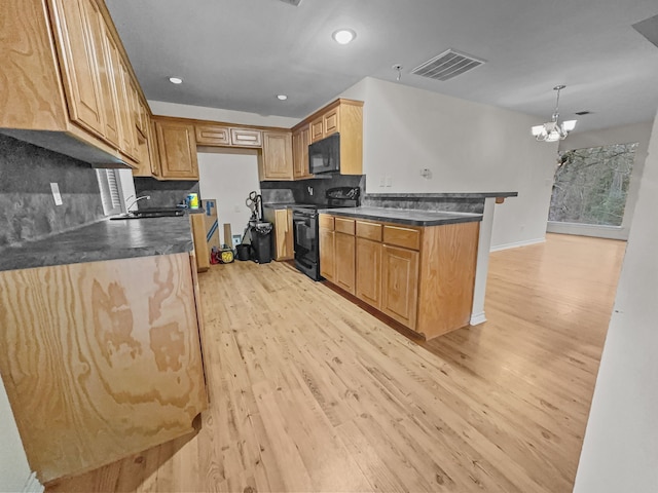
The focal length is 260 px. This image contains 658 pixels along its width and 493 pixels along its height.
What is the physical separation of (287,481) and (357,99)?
363 centimetres

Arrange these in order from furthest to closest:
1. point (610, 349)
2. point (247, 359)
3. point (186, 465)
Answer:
point (247, 359)
point (186, 465)
point (610, 349)

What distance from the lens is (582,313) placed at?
2.41m

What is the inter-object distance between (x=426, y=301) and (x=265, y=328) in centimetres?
132

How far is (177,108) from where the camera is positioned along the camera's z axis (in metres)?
3.87

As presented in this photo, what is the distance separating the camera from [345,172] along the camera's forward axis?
324 centimetres

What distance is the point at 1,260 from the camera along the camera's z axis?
871mm

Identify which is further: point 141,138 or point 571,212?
point 571,212

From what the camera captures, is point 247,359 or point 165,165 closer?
point 247,359

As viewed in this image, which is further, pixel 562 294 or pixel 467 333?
pixel 562 294

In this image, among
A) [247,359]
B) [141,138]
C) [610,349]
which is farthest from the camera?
[141,138]

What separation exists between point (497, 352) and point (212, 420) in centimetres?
187

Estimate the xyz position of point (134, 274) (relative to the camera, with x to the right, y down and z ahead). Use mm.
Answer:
(-779, 113, 1047)

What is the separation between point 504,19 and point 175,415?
3513mm

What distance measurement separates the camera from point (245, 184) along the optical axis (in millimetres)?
4543

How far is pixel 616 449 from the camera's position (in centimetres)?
48

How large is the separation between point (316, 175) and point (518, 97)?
324 cm

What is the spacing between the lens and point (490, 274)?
352cm

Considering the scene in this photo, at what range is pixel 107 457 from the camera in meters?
1.13

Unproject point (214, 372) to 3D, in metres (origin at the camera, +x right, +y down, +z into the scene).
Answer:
(-0.74, 0.81, 1.69)

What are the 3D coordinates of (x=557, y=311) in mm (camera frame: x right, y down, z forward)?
(2140, 611, 2449)

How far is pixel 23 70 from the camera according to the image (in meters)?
0.88

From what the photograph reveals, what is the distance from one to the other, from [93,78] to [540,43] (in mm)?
3577
